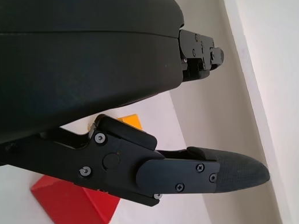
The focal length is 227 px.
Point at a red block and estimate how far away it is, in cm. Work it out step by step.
Location: (72, 202)
Edges: (35, 198), (110, 220)
Size in pixels = √((110 − 35)² + (220 − 198)²) = 78 px
Real size ≈ 5.9 cm
Distance from the camera = focal length × real size ÷ size in pixels = 227 × 5.9 ÷ 78 = 17.2 cm
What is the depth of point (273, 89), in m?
0.61
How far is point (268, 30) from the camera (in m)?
0.58
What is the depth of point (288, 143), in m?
0.64
